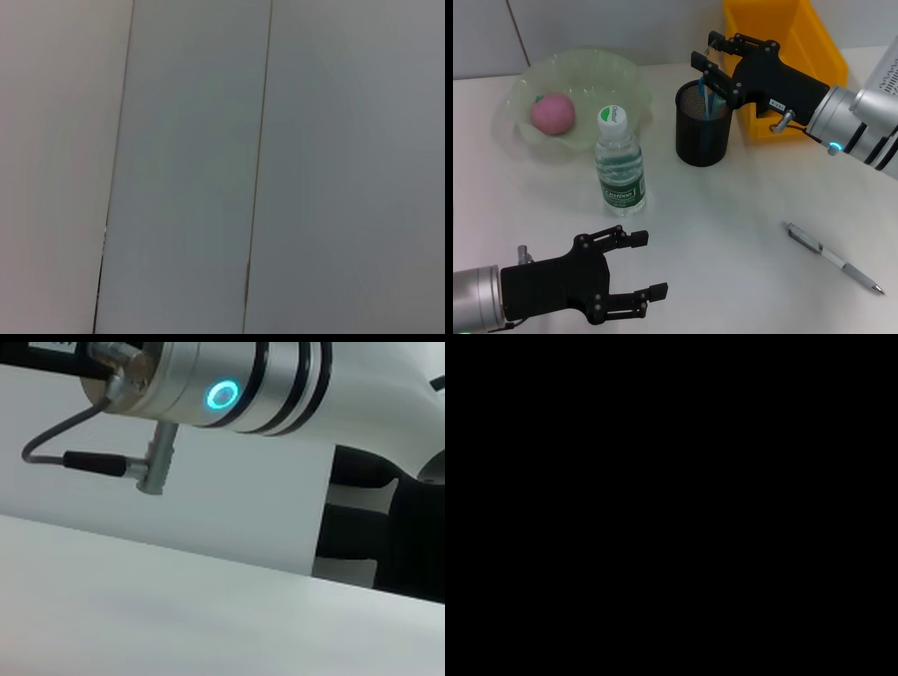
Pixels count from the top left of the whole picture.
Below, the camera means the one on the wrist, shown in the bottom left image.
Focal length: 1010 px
Prompt: I want to know how far the spot at (52, 565) is from the camera. Roughly is fine.
Response: 727 mm

Prompt: distance from camera to the spot at (80, 670)? Roughly is fine.
Response: 553 mm

Prompt: Judging from the image, how far is the spot at (157, 562) from the spot at (52, 565)? Roughly is fine.
Response: 90 mm

